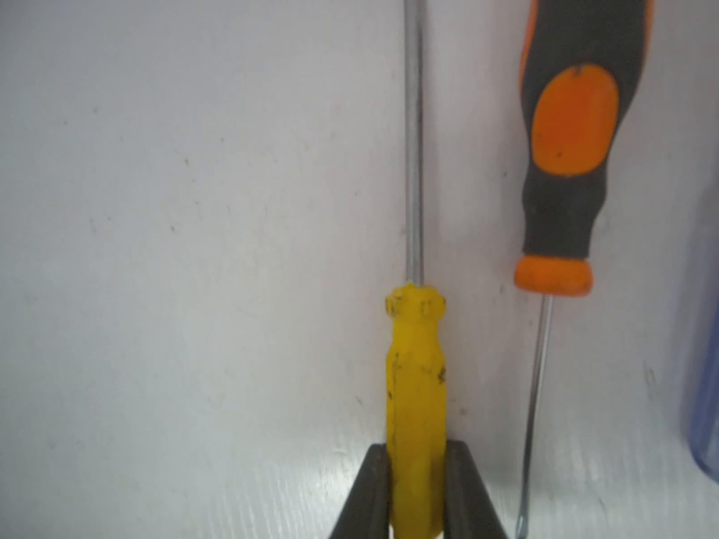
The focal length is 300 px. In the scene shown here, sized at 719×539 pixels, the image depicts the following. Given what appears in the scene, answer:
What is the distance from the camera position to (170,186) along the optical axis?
11.9 centimetres

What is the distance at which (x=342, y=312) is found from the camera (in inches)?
4.04

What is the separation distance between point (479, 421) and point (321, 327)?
2.34 inches

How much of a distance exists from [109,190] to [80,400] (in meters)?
0.081

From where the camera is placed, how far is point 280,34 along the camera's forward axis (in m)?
0.103

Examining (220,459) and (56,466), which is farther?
(56,466)

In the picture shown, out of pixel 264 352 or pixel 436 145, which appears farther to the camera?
pixel 264 352

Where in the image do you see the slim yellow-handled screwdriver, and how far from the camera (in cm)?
(415, 373), 7.4 cm

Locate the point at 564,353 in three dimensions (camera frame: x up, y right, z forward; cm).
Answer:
(-2.3, 6.2, 8.3)

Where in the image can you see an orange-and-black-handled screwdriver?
(565, 153)

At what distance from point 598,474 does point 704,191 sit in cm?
8.2

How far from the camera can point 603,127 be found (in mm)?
59

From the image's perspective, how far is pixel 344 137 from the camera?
0.099 metres

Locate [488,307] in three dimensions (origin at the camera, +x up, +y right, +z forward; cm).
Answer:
(-1.1, 4.0, 8.9)

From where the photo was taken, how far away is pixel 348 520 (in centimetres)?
6.1

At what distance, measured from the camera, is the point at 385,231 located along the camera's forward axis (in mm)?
97

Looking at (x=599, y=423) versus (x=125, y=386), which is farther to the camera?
(x=125, y=386)

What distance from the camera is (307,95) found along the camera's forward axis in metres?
0.102

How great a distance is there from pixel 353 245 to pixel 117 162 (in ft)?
0.310
